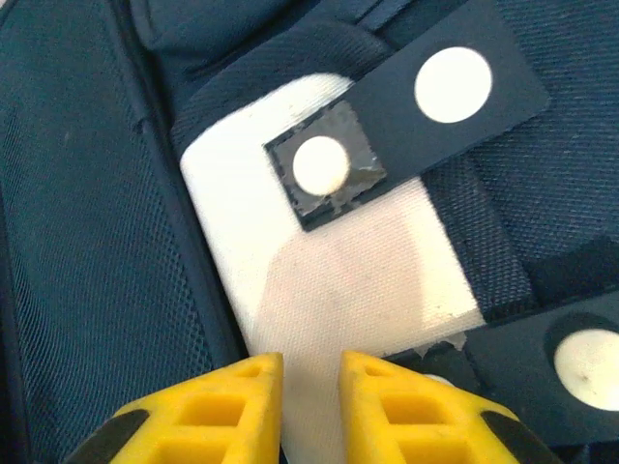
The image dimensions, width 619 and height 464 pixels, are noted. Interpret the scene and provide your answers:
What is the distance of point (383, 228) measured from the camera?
9.1cm

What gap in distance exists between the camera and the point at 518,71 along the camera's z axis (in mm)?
75

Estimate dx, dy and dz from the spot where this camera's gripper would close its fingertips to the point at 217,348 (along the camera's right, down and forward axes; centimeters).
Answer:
(-2.6, -0.3, 0.8)

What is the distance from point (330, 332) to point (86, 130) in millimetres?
117

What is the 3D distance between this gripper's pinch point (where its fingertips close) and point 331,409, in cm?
1.1

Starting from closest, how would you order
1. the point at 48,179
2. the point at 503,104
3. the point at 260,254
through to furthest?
1. the point at 503,104
2. the point at 260,254
3. the point at 48,179

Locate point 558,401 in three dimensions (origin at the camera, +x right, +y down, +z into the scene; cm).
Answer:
(4.7, 3.3, 7.2)

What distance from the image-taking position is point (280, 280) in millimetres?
100

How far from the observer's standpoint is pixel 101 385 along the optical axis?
12.1cm

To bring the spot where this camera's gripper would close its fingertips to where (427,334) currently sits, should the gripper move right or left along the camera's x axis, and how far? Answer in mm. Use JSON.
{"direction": "right", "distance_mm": 26}

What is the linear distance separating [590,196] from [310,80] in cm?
7.0

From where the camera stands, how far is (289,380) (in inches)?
3.86

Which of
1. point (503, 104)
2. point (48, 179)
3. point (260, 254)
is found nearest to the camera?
point (503, 104)

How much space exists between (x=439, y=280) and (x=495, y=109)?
38 mm

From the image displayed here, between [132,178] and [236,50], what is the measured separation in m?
0.053

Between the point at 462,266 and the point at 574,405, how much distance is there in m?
0.033

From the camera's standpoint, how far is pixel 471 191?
0.279 ft

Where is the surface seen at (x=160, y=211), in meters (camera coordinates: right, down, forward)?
(-0.046, -0.005, 0.114)

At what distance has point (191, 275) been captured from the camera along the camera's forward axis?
0.352 ft

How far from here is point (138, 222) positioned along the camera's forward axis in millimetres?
118

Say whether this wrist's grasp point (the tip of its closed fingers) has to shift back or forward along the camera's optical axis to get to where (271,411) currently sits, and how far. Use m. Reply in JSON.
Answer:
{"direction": "back", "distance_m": 0.021}

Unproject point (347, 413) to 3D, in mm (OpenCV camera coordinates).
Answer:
(7, 38, 78)

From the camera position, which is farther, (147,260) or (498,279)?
(147,260)

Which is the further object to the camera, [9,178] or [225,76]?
[9,178]

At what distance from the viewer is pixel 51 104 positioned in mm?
152

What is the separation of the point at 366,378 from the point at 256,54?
0.086 m

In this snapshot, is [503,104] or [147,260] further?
[147,260]
